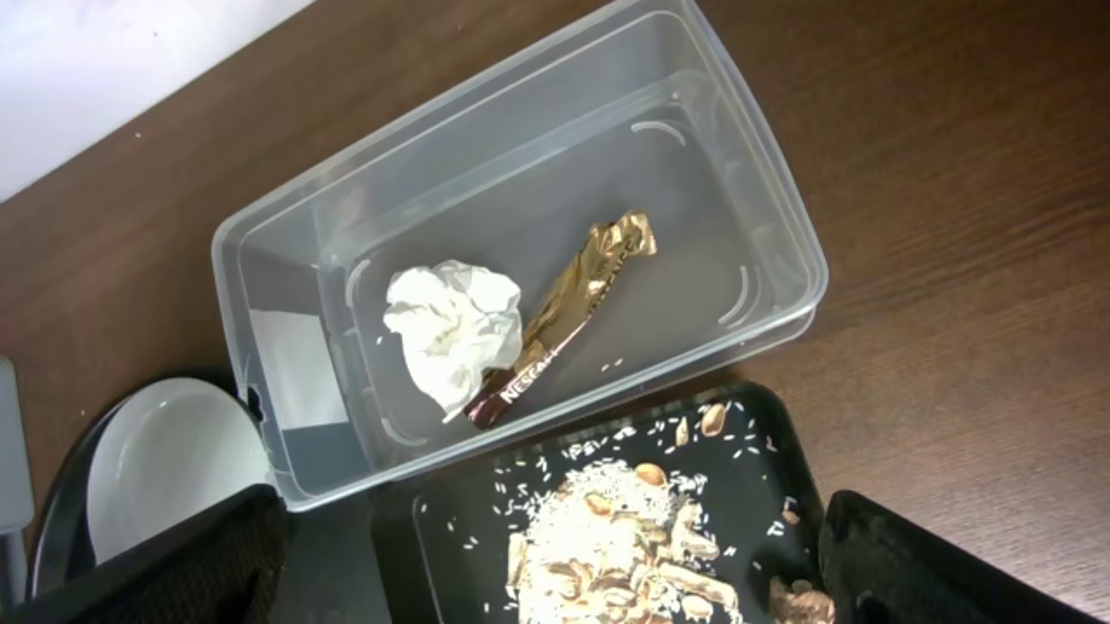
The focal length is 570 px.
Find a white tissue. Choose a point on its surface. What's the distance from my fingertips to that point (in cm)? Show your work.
Where the fingertips would meet: at (548, 517), depth ≈ 9.5 cm
White tissue: at (453, 314), depth ≈ 35.5 cm
Forward = object depth - fingertip depth = 35.5 - 9.5 = 26.0 cm
Right of the fingertips ≈ -6.0 cm
Down from the fingertips ≈ -3.2 cm
Total distance = √(forward² + right² + down²) = √(26.0² + (-6.0)² + (-3.2)²) = 26.9 cm
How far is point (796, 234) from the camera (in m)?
0.25
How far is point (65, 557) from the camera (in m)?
0.48
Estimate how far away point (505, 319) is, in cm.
35.7
